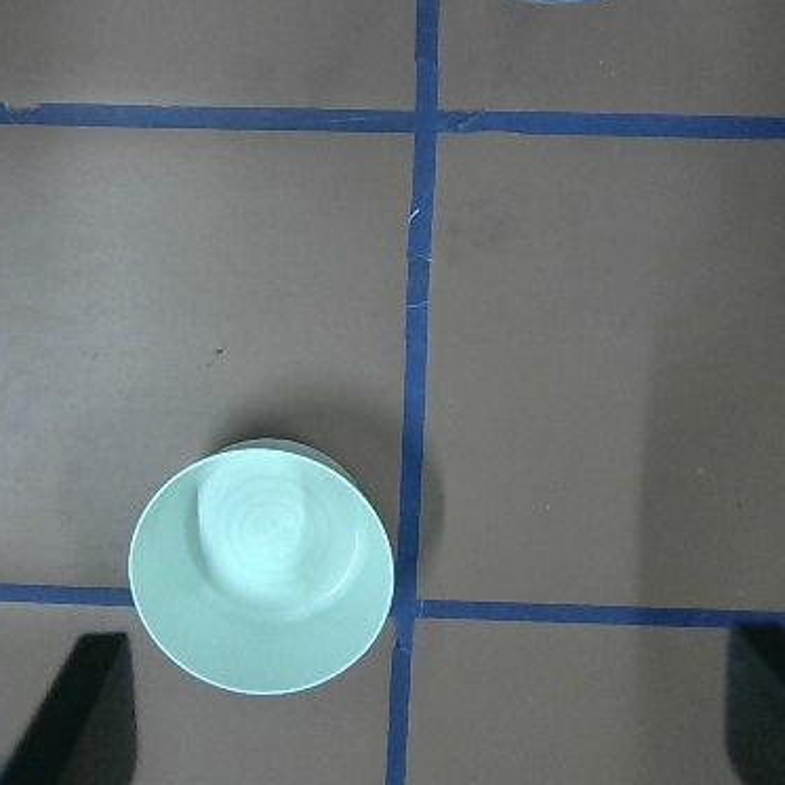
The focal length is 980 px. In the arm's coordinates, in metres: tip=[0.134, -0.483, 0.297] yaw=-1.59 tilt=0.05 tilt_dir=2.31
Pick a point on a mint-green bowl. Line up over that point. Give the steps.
Mint-green bowl: pixel (259, 560)
Spot straight below the gripper: (401, 327)
Error right in the image ≈ -0.071 m
Error up in the image ≈ -0.117 m
Image right, in the arm's axes = (cos(yaw), sin(yaw)) = (cos(-1.59), sin(-1.59)) = (-0.019, -1.000)
Image up, in the arm's axes = (-sin(yaw), cos(yaw)) = (1.000, -0.019)
Move = error right · image right + error up · image up = -0.071 · (-0.019, -1.000) + (-0.117) · (1.000, -0.019) = (-0.116, 0.073) m
Goal = tip + move = (0.134, -0.483) + (-0.116, 0.073) = (0.018, -0.410) m
Distance to move = √((-0.116)² + 0.073²) = 0.137 m
Lined up before moving (within 0.02 m)? 0.137 ≥ 0.02, so no
